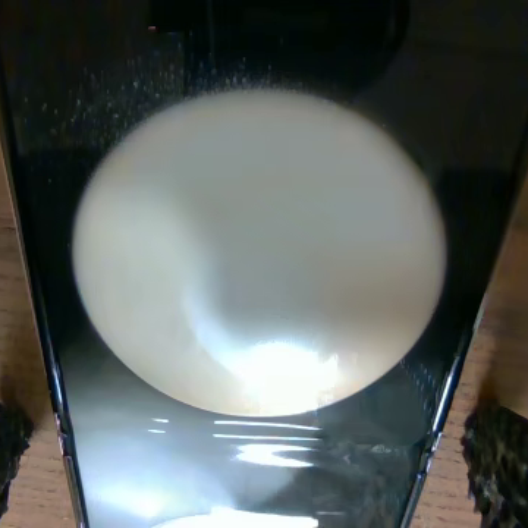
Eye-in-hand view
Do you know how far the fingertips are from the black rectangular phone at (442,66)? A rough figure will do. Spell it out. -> seven centimetres
